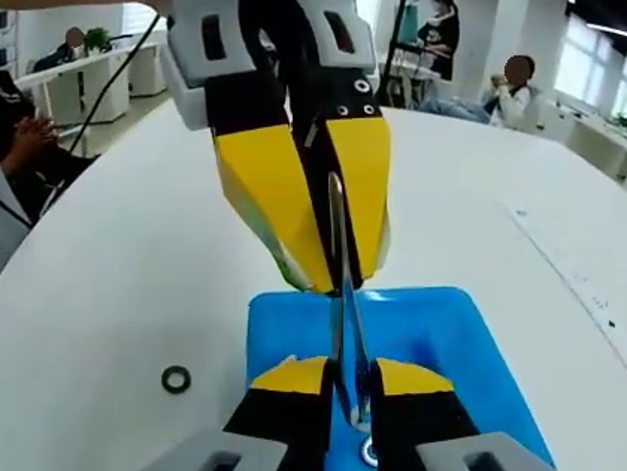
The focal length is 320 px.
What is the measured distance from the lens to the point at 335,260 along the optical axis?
3.37 inches

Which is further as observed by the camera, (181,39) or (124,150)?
(124,150)

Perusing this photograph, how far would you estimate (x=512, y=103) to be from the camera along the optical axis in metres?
1.735

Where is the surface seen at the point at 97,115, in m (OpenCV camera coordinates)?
(-2.411, -1.229, 2.682)

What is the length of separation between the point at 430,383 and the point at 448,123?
74.9cm

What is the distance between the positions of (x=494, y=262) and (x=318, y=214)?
10.13 inches

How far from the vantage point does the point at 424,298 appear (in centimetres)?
16.6

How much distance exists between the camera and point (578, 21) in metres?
2.764

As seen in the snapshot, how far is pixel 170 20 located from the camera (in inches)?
3.51

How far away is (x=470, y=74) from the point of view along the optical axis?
12.433 ft

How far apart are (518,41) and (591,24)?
7.176ft

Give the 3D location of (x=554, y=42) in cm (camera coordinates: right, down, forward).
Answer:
(317.6, -261.0, 272.6)

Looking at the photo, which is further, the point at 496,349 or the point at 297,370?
the point at 496,349

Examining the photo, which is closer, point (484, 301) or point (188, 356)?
point (188, 356)

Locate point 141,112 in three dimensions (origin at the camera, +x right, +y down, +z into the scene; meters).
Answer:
(-1.980, -1.315, 2.978)

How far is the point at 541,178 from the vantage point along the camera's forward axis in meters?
0.478

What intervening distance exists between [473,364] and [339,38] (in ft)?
0.552

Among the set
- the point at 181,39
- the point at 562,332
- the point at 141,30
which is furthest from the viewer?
the point at 141,30

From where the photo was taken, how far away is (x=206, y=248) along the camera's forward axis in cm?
25.9

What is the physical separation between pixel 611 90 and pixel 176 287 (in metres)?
6.637

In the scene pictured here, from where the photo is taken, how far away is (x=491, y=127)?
29.43 inches

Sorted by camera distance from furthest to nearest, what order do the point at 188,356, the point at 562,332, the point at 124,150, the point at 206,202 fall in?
1. the point at 124,150
2. the point at 206,202
3. the point at 562,332
4. the point at 188,356

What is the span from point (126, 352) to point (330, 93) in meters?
0.192
